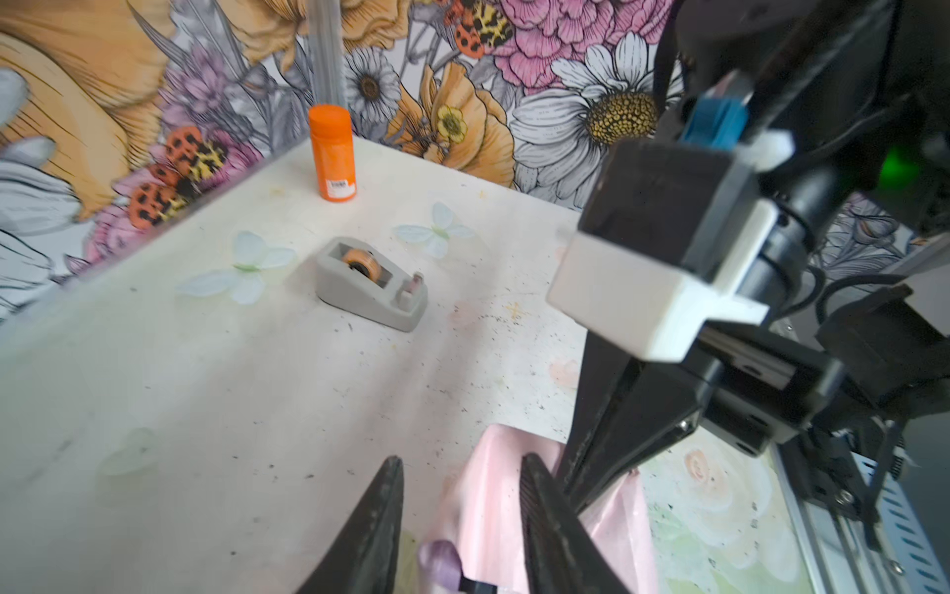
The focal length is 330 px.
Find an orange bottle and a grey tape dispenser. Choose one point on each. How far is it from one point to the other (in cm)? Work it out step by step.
Orange bottle: pixel (333, 154), depth ≈ 43.4 cm
Grey tape dispenser: pixel (372, 280), depth ≈ 34.9 cm
Difference across the image ≈ 17.1 cm
Depth difference = 43.4 - 34.9 = 8.5 cm
Distance = √(difference across the image² + depth difference²) = √(17.1² + 8.5²) = 19.1 cm
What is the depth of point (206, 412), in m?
0.28
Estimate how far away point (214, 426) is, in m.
0.27
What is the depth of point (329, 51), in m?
0.59
